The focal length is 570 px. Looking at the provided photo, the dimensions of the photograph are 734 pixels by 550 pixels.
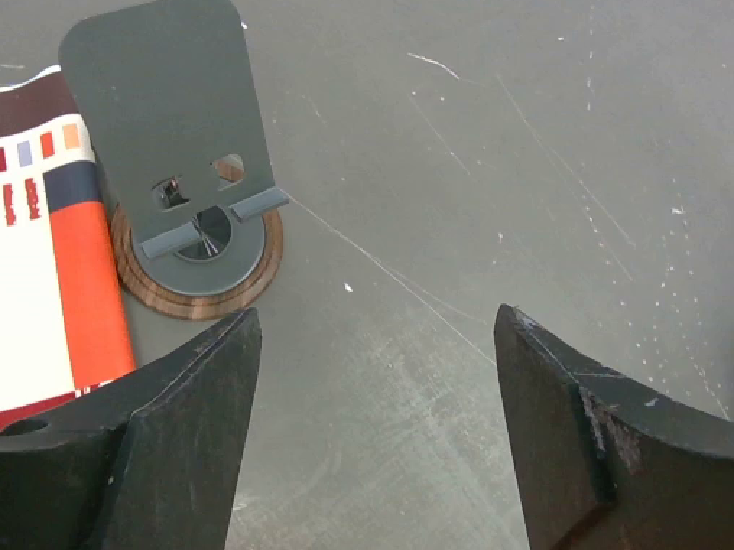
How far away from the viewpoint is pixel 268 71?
0.359m

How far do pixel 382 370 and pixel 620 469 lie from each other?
0.262 m

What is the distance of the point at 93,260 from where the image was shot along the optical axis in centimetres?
28.8

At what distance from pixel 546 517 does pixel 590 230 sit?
0.332 meters

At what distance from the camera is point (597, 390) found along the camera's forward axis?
0.090 meters

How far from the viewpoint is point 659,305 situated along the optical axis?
15.83 inches

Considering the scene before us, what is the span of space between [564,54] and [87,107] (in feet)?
1.211

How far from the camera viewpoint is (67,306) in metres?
0.282

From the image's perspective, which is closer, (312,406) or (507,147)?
(312,406)

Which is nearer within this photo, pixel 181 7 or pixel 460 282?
pixel 181 7

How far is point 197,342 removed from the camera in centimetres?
11.8

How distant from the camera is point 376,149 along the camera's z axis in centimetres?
36.7

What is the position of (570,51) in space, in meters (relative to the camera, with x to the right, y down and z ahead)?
(0.163, -0.179, 0.441)

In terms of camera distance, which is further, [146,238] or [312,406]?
[312,406]

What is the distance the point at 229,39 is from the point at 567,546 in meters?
0.202

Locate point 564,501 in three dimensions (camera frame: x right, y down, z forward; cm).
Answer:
(3.3, 3.8, 9.5)

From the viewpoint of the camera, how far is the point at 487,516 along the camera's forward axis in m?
0.328

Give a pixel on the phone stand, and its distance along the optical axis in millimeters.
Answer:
(178, 120), 224 millimeters
